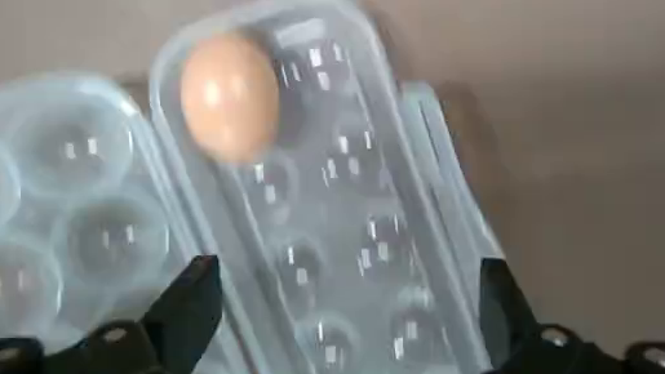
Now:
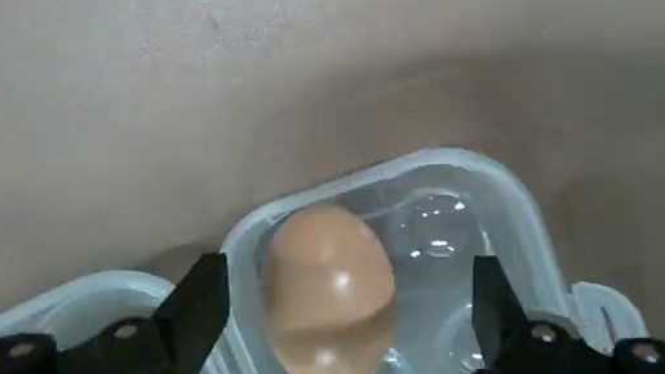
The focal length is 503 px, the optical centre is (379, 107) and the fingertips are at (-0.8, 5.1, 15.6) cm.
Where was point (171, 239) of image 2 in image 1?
[118, 66]
